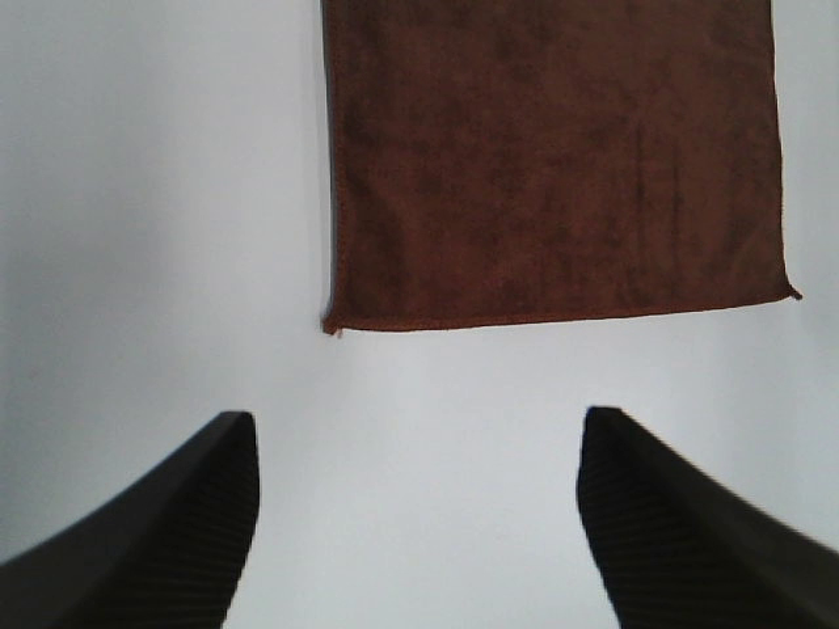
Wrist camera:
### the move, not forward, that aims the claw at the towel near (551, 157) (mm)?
Right 70 mm and up 18 mm

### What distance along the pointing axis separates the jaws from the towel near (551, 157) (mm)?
221 mm

